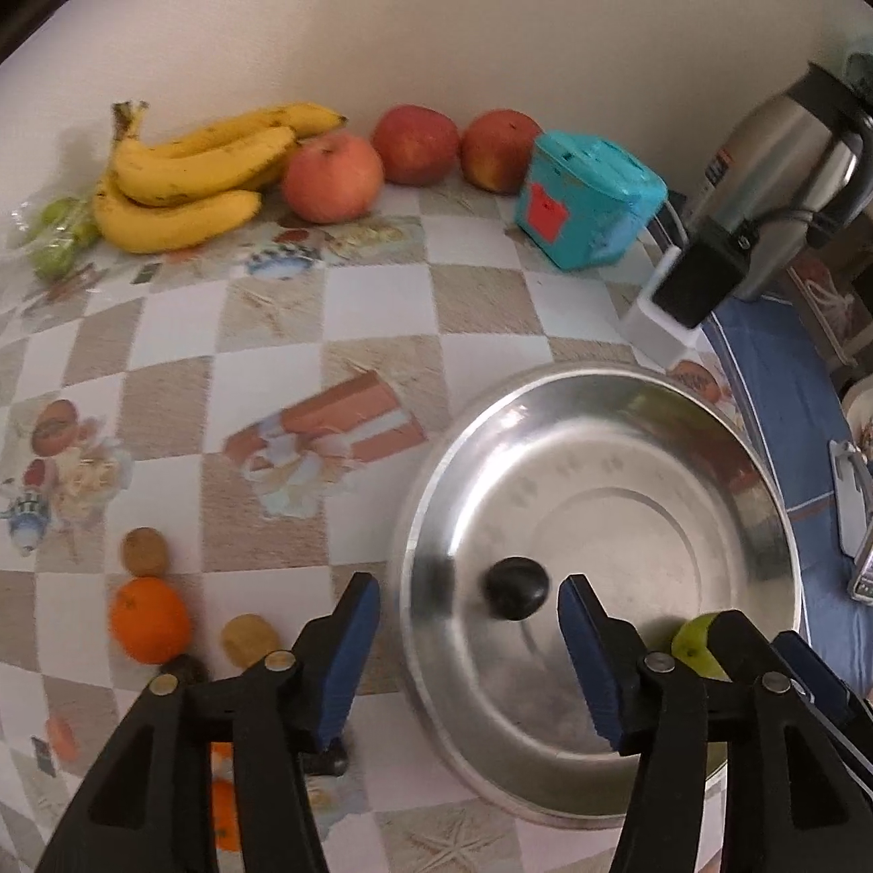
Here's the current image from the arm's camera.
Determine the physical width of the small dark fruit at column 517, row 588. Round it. A grasp on the small dark fruit at column 517, row 588 requires a jaw opening of about 0.03 meters.
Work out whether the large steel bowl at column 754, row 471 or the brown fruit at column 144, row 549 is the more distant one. Of the large steel bowl at column 754, row 471 and the brown fruit at column 144, row 549, the one with the larger depth is the large steel bowl.
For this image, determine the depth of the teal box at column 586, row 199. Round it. The teal box at column 586, row 199 lies at roughly 0.21 meters from the camera.
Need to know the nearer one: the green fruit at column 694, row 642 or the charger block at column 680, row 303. Of the charger block at column 680, row 303 and the green fruit at column 694, row 642, the one nearer the lens is the green fruit.
